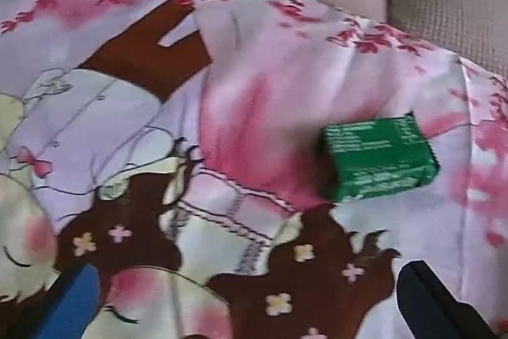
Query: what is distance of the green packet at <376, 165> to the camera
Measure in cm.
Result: 20.5 centimeters
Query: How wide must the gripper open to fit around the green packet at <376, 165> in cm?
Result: 4.8 centimeters
